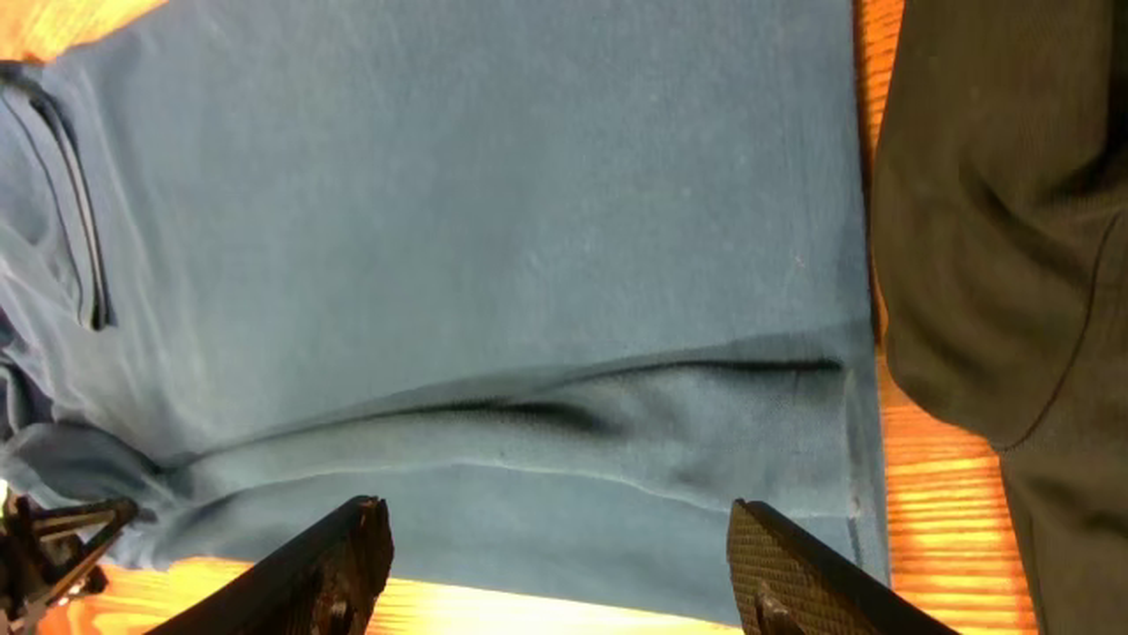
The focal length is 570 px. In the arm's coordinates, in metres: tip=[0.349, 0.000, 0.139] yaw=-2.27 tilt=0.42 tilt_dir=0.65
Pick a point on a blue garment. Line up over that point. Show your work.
Blue garment: at (432, 244)
Where the gripper would land: (711, 289)
Offset right in the image ≈ -0.133 m
Offset up in the image ≈ 0.004 m
Image right, in the arm's axes = (cos(yaw), sin(yaw)) = (cos(-2.27), sin(-2.27)) = (-0.644, -0.765)
Image up, in the arm's axes = (-sin(yaw), cos(yaw)) = (0.765, -0.644)
Move = offset right × image right + offset up × image up = -0.133 × (-0.644, -0.765) + 0.004 × (0.765, -0.644) = (0.089, 0.099) m
New position = tip + move = (0.349, 0.000) + (0.089, 0.099) = (0.438, 0.099) m
Distance to move = √(0.089² + 0.099²) = 0.133 m
Lined up before moving (within 0.02 m)? 0.133 ≥ 0.02, so no
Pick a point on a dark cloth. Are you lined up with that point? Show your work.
Dark cloth: at (1000, 175)
Where the gripper would land: (711, 289)
Offset right in the image ≈ 0.076 m
Offset up in the image ≈ 0.050 m
Image right, in the arm's axes = (cos(yaw), sin(yaw)) = (cos(-2.27), sin(-2.27)) = (-0.644, -0.765)
Image up, in the arm's axes = (-sin(yaw), cos(yaw)) = (0.765, -0.644)
Move = offset right × image right + offset up × image up = 0.076 × (-0.644, -0.765) + 0.050 × (0.765, -0.644) = (-0.011, -0.090) m
New position = tip + move = (0.349, 0.000) + (-0.011, -0.090) = (0.338, -0.090) m
Distance to move = √((-0.011)² + (-0.090)²) = 0.091 m
Lined up (within 0.02 m)? 0.091 ≥ 0.02, so no
